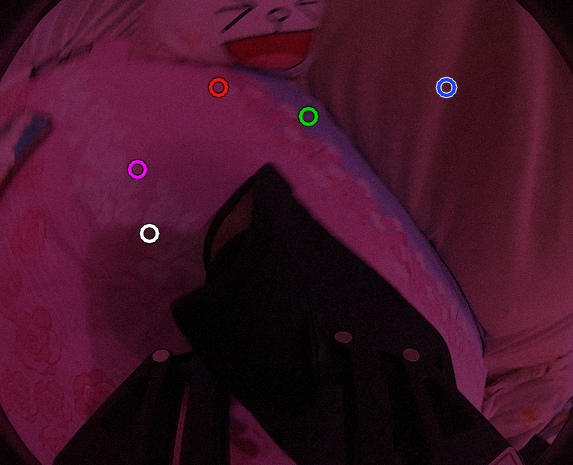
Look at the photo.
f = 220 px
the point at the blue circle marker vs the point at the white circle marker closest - the point at the white circle marker
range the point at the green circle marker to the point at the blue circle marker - 272 mm
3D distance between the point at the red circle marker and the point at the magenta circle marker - 211 mm
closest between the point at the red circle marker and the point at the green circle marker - the point at the red circle marker
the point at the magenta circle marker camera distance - 147 mm
